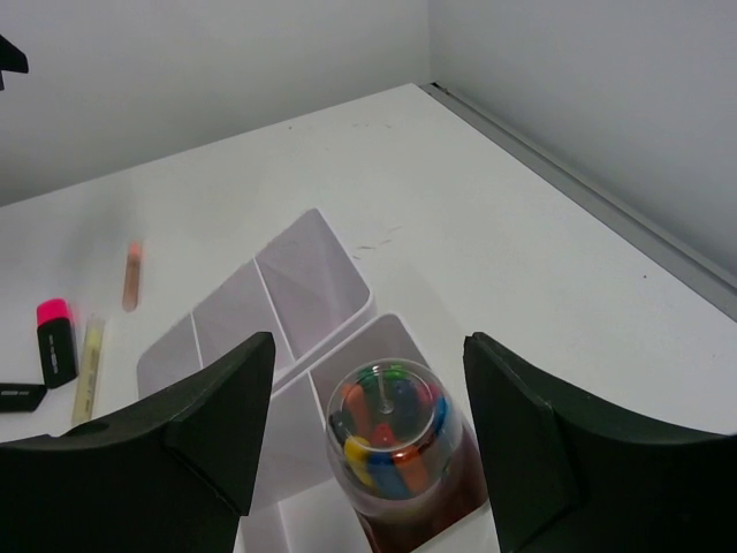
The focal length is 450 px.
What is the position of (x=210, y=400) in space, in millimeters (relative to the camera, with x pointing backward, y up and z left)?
(-94, -25, 35)

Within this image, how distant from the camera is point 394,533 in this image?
0.155 m

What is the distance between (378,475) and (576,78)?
0.513 metres

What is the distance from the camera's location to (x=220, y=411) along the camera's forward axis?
0.326 feet

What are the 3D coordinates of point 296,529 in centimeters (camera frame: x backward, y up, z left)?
(-27.2, -15.0, 4.9)

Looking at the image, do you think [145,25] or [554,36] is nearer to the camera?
[554,36]

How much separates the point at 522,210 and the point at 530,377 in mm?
390

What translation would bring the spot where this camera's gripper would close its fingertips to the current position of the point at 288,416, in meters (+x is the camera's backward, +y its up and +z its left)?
(-0.084, -0.048, 0.043)

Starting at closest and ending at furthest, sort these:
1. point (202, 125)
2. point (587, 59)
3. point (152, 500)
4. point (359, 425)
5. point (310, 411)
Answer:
point (152, 500) → point (359, 425) → point (310, 411) → point (587, 59) → point (202, 125)

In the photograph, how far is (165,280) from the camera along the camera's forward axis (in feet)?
1.514

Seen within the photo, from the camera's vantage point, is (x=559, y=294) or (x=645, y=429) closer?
(x=645, y=429)

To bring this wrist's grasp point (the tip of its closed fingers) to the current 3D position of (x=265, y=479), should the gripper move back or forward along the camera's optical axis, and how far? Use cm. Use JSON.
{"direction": "forward", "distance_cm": 11.5}

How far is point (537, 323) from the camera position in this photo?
361mm

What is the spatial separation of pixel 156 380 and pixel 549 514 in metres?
0.287

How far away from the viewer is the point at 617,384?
314mm

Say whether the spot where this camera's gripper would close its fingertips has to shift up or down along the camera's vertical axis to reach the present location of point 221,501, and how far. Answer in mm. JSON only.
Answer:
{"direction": "down", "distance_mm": 27}

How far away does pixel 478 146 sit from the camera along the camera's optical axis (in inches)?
22.39

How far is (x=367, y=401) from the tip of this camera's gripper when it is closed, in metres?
0.020

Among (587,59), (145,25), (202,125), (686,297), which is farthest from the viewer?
(202,125)

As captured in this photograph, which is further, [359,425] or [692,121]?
[692,121]

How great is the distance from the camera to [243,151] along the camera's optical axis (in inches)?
25.41

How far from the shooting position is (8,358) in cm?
40.7

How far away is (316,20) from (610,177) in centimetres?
51.4

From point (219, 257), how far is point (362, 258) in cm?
15.5

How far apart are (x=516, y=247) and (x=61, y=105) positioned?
680 mm

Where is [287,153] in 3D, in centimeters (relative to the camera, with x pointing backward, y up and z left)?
(-62.2, 17.6, 12.3)

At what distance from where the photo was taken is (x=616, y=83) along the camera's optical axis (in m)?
0.454
